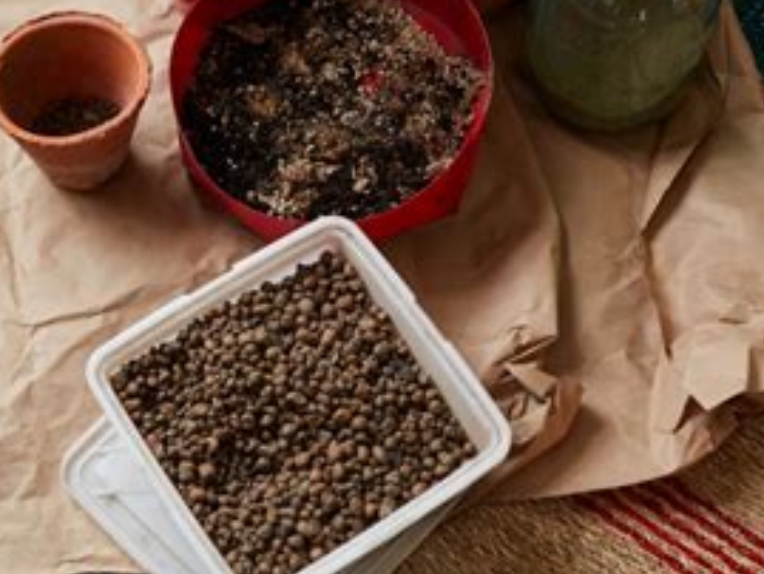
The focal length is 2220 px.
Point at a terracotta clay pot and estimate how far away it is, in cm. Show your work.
Pixel: (69, 75)
Edge pixels: (44, 15), (97, 186)
Span in the image = √((97 - 44)² + (186 - 15)²) = 179 px
Real span ≈ 15.1 cm
Depth = focal length · real span / span in the image = 2220 · 15.1 / 179 = 187.3 cm
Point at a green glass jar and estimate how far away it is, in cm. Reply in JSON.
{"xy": [623, 1], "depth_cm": 186.6}
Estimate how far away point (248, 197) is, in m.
1.856
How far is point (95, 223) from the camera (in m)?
1.900
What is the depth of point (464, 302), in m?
1.881
